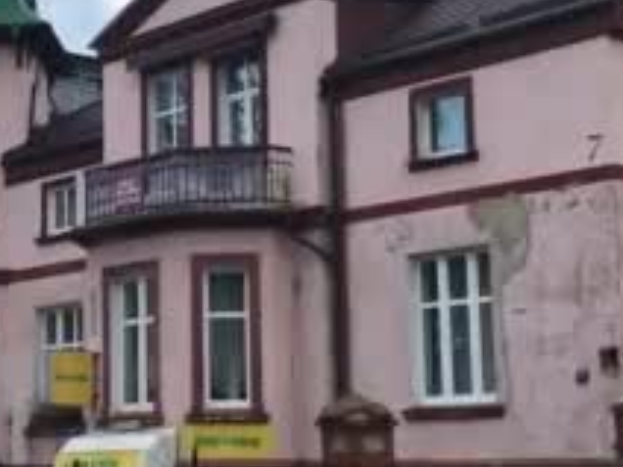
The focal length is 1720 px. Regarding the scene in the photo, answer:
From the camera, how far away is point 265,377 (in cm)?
2626

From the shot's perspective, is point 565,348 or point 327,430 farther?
point 565,348

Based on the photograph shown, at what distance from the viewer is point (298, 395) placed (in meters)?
26.5

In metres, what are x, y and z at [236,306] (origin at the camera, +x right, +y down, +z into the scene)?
(-1.17, 1.14, 26.76)

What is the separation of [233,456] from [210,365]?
57.2 inches

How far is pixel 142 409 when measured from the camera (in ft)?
90.7

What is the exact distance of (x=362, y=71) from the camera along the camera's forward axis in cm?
2585

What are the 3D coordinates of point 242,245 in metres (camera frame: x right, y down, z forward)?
(-1.07, 0.18, 26.55)

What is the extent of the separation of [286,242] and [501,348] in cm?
442

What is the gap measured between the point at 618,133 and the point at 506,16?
8.58ft

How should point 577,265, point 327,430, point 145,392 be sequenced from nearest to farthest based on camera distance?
point 327,430, point 577,265, point 145,392

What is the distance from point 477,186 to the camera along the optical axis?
79.6 feet

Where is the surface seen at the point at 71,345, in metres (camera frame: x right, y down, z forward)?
(-4.69, 2.19, 33.47)

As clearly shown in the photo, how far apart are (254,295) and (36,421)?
23.4 feet

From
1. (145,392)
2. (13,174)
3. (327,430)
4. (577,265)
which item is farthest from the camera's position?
(13,174)

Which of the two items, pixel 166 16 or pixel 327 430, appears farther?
pixel 166 16

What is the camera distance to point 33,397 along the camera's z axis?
111 feet

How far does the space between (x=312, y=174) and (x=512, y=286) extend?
4.24 metres

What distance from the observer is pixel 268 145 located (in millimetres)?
26896

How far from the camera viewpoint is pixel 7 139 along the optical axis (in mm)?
35415

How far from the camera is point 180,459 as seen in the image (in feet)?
87.0

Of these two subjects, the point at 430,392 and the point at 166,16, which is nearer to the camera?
the point at 430,392

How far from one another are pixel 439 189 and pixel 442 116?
3.73 feet
